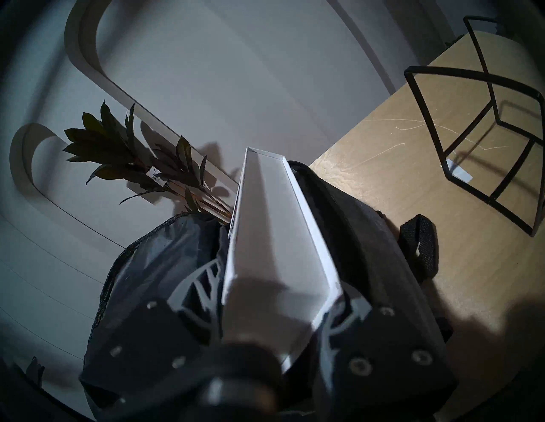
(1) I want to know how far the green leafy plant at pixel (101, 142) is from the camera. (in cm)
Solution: 99.0
